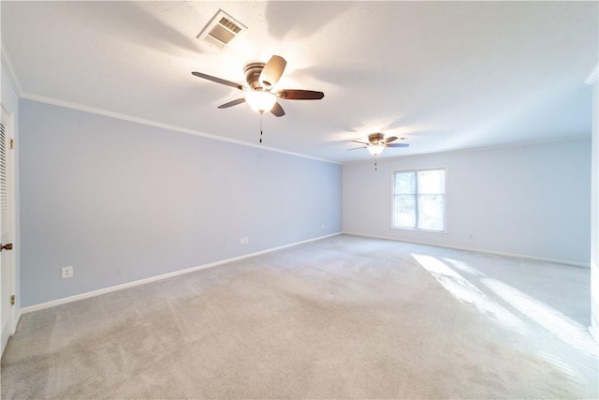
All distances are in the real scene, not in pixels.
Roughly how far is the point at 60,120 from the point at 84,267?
180 cm

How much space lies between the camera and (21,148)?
2402mm

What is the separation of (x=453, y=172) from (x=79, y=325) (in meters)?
7.02

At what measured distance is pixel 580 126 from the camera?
137 inches

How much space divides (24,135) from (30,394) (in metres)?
2.54

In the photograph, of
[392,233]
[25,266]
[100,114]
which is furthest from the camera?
[392,233]

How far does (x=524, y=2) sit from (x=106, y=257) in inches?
180

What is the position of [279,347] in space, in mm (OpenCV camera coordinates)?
(-174, 1272, 1921)

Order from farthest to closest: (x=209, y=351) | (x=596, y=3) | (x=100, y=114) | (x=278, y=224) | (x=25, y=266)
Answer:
(x=278, y=224) > (x=100, y=114) > (x=25, y=266) > (x=209, y=351) > (x=596, y=3)

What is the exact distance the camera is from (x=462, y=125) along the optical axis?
133 inches

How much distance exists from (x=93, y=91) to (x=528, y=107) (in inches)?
196

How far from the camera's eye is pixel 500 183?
4809 millimetres

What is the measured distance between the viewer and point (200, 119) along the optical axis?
126 inches

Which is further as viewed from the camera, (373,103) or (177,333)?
(373,103)

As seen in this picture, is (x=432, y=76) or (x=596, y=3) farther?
(x=432, y=76)

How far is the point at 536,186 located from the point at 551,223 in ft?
2.43

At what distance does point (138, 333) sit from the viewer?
2.09 meters

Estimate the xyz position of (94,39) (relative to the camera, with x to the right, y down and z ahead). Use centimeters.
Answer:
(-144, -113, 156)

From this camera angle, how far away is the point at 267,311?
98.7 inches

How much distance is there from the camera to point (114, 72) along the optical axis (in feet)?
6.51

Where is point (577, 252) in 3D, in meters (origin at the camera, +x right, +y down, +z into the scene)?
(5.09, 0.96, 4.05)

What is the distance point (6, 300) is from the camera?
6.33 ft

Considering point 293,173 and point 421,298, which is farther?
point 293,173
